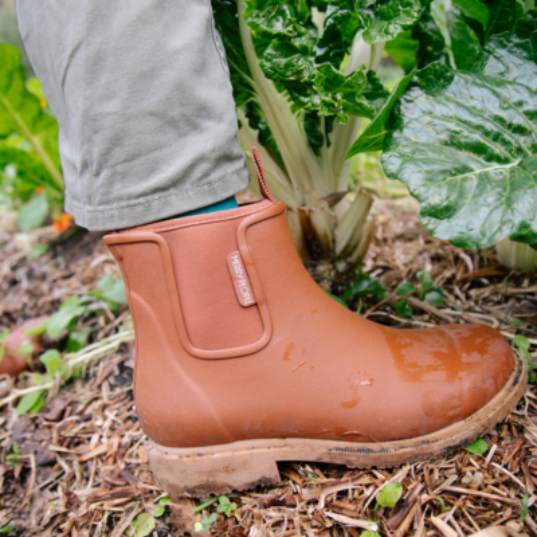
The longest measurement of the boot sole @ (361, 455) is around 29 cm.
From where the picture was taken, the boot sole @ (361, 455) is about 40 cm away.
The rolled pant cuff @ (157, 204) is at a depth of 37 cm.
Measured point to point, the rolled pant cuff @ (157, 204) and the boot sole @ (361, 455) are 24 cm apart.
